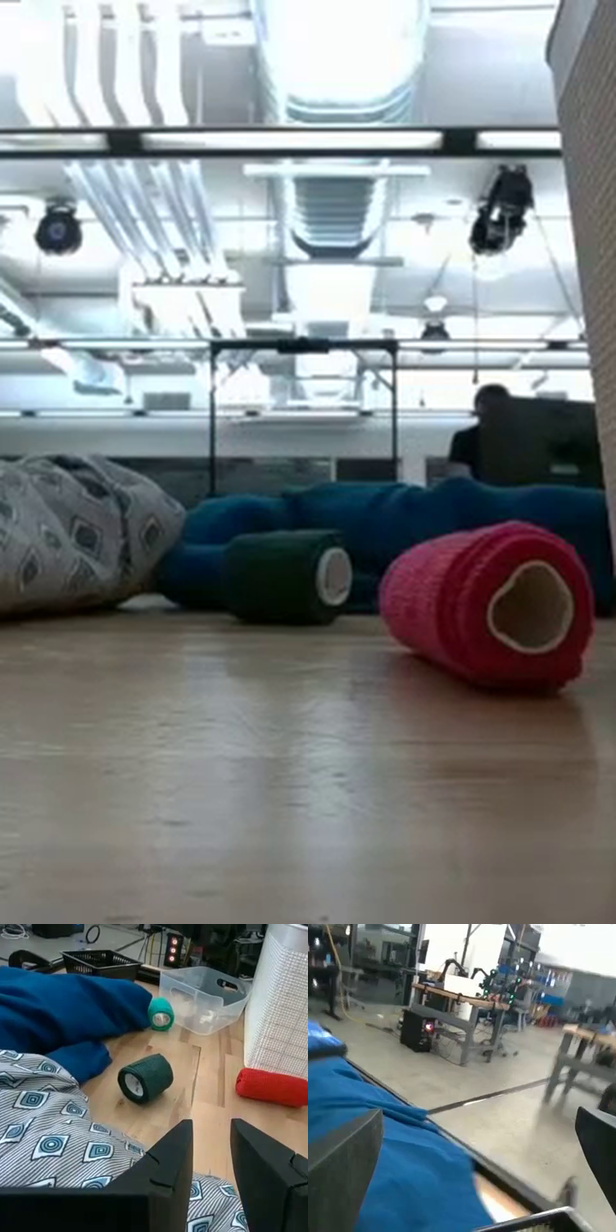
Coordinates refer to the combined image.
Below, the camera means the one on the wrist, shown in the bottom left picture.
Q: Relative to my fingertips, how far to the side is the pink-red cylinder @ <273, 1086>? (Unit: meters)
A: 0.105 m right
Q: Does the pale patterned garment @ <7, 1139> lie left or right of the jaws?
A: left
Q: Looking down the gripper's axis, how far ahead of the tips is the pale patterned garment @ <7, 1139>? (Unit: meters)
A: 0.040 m
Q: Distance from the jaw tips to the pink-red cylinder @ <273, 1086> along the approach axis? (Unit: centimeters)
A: 25.6 cm
